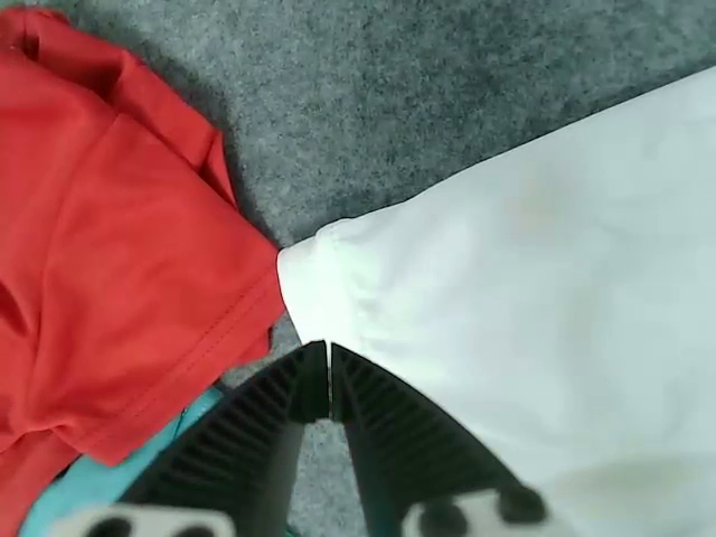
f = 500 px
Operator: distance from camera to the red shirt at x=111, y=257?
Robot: That's 19.4 cm.
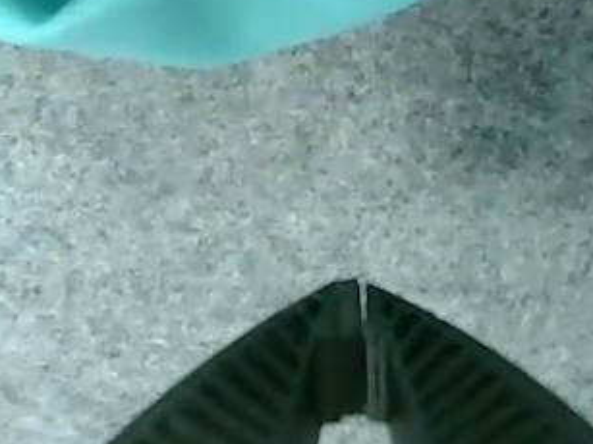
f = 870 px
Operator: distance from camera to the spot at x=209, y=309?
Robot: That's 17.9 cm.
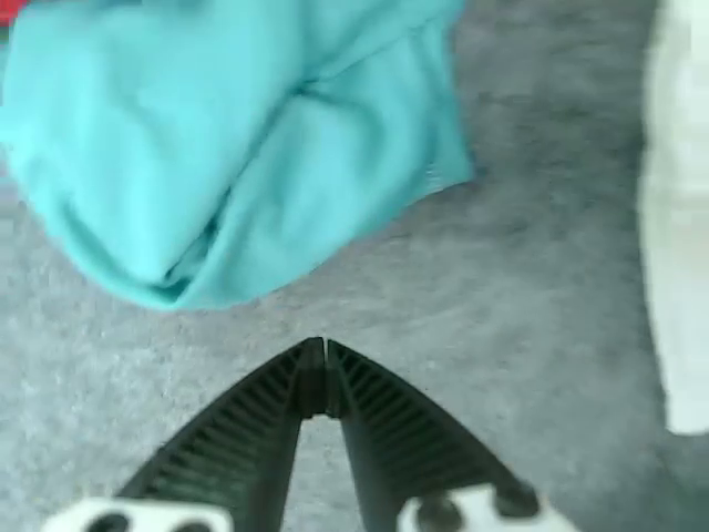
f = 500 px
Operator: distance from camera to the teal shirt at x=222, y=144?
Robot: That's 16.2 cm.
